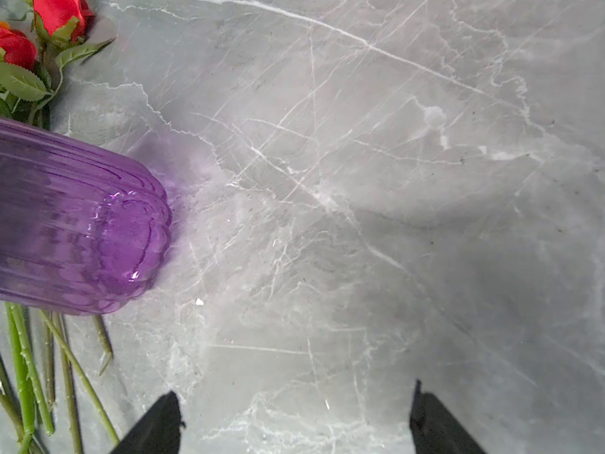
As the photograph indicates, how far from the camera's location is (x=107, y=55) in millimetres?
342

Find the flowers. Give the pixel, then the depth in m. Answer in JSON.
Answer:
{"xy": [0, 42], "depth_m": 0.324}

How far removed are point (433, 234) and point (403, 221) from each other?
0.016 meters

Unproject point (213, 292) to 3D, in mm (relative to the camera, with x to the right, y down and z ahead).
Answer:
(-57, 39, 223)

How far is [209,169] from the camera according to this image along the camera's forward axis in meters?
0.250

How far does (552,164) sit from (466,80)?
6.0cm

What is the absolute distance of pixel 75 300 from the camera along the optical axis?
0.206 metres

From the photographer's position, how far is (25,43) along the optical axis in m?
0.343

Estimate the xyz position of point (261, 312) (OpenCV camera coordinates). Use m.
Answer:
(-0.024, 0.047, 0.206)

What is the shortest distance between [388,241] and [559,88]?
10.7cm

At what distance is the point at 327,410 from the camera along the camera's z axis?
0.588 ft

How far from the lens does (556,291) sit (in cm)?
15.3

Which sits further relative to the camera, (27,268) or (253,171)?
(253,171)

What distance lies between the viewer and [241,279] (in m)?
0.217

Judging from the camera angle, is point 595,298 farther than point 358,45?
No

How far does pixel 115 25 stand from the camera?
0.351 metres

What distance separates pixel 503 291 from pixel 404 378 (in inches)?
2.32

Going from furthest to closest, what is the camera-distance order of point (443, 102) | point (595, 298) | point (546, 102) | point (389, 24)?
1. point (389, 24)
2. point (443, 102)
3. point (546, 102)
4. point (595, 298)
